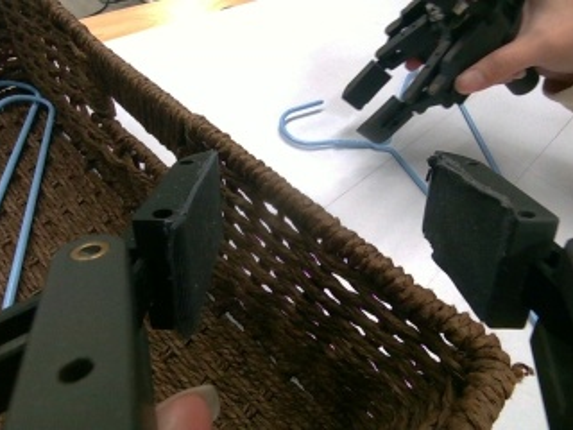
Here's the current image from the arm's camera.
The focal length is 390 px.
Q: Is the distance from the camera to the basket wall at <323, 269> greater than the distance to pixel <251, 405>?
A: No.
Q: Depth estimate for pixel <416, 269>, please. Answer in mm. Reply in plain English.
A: Pixel <416, 269> sits 269 millimetres from the camera.
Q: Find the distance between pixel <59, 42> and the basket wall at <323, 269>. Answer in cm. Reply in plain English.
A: Measured in 3D, the distance from pixel <59, 42> to the basket wall at <323, 269> is 20.7 centimetres.
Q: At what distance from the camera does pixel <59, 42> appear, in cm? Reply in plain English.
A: The z-distance from the camera to pixel <59, 42> is 22.8 centimetres.
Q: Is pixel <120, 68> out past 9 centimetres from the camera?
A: Yes.
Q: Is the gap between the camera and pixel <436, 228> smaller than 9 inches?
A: Yes.
